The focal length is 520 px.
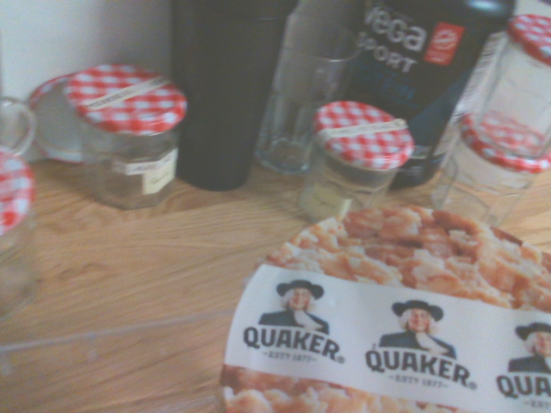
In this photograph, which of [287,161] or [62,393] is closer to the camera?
[62,393]

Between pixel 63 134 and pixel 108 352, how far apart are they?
0.201 metres

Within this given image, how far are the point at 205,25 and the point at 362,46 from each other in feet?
0.447

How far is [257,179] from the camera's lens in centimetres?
49.7

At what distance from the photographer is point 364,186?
417mm

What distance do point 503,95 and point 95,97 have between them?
0.970 ft

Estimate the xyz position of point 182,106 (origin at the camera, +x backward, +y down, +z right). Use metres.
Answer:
(-0.399, -0.073, -0.071)

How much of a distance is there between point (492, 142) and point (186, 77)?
0.239 m

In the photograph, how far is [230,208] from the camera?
1.522ft

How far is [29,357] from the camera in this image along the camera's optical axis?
32.7 centimetres

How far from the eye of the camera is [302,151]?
49.1 cm

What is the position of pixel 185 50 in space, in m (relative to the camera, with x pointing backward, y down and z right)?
(-0.392, -0.113, -0.068)

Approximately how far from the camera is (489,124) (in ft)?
1.309

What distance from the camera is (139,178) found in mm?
410

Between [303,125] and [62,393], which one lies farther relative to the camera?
[303,125]

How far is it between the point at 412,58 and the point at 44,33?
0.282 m

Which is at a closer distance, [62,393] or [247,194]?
[62,393]

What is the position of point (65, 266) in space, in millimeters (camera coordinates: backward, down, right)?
(-385, 47, -154)

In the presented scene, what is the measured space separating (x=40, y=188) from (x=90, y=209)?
0.046 m

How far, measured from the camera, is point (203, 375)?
1.127 ft

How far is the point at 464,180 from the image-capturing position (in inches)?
17.08
